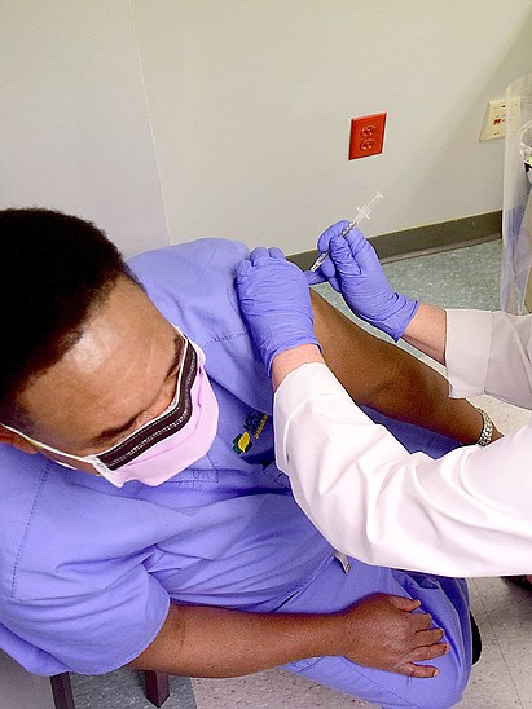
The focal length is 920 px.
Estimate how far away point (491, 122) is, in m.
2.027
